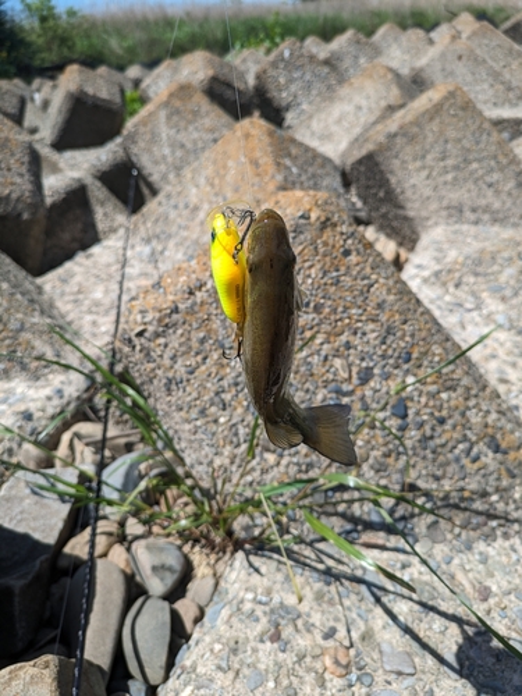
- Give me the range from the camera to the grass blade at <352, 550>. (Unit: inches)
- Roughly 27.6 in.
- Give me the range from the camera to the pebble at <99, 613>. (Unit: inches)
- Roughly 30.7 in.
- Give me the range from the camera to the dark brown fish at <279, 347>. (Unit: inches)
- Roughly 16.2 in.
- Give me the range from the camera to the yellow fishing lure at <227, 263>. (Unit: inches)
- Roughly 17.1 in.
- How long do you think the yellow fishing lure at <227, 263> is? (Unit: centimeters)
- Roughly 5.8 cm.
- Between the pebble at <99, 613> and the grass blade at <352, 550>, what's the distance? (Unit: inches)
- Roughly 9.4 in.
